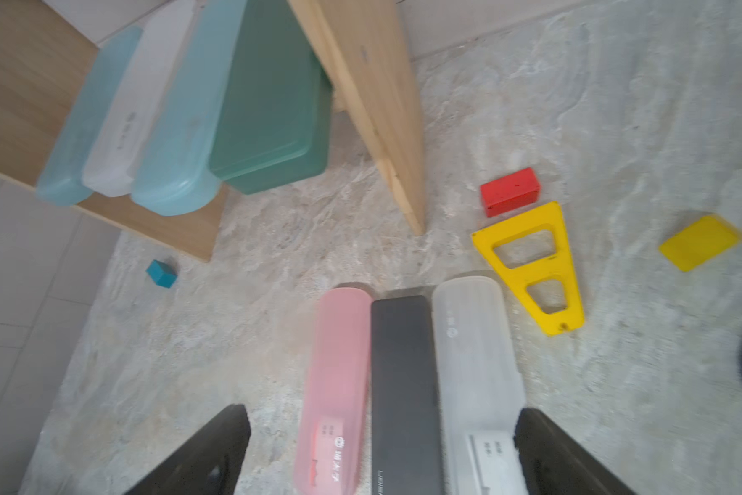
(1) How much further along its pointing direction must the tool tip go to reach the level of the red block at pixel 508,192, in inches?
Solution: Around 10.1 in.
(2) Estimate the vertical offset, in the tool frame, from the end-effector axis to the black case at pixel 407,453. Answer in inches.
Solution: Down by 7.7 in.
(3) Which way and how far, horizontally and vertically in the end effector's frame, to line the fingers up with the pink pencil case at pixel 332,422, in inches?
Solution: Left by 2.2 in; down by 8.4 in.
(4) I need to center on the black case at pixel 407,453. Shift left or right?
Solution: Right.
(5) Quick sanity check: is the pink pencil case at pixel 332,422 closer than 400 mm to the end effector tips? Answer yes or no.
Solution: Yes.
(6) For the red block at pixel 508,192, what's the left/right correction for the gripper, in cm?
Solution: Right by 14.4 cm.
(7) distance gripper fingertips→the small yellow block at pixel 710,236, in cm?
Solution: Around 33.4 cm.
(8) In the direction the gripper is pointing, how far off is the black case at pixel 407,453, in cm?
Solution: Around 10.6 cm.
